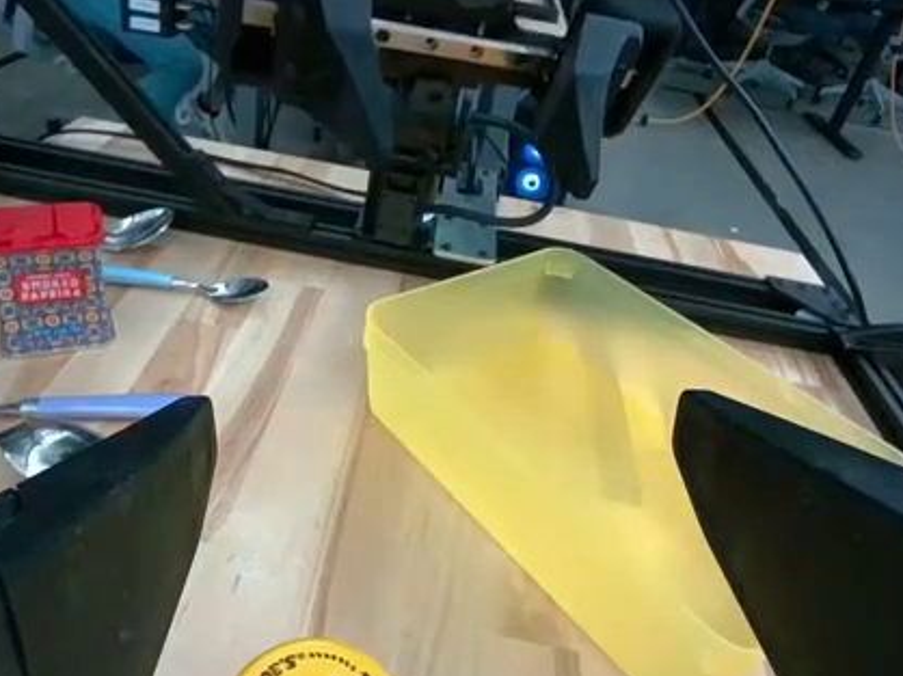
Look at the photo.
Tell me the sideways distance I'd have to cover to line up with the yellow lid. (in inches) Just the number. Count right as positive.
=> -1.3
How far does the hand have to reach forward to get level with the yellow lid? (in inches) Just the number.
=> 1.8
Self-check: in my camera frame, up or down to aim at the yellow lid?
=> down
